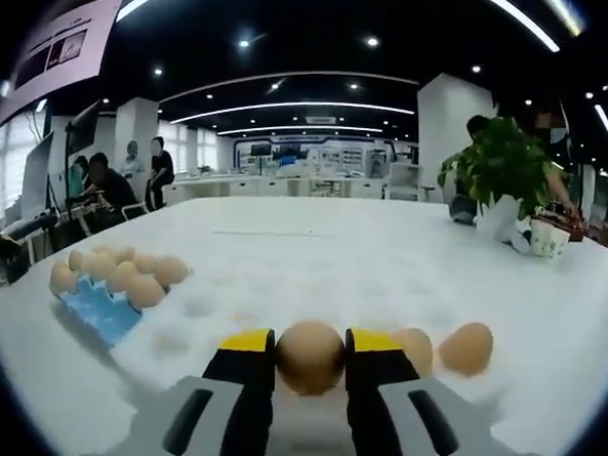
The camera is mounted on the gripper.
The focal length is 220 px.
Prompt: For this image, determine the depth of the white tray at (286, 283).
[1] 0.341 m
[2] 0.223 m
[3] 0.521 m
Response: 2

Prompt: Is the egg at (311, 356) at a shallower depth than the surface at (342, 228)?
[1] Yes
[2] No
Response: 1

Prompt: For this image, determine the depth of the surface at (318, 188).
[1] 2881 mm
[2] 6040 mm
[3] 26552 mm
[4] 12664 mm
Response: 1

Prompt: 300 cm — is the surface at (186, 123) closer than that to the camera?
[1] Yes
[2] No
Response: 2

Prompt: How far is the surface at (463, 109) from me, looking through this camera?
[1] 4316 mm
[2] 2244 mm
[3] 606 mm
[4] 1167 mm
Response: 2

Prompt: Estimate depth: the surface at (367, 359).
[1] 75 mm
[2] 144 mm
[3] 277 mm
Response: 1

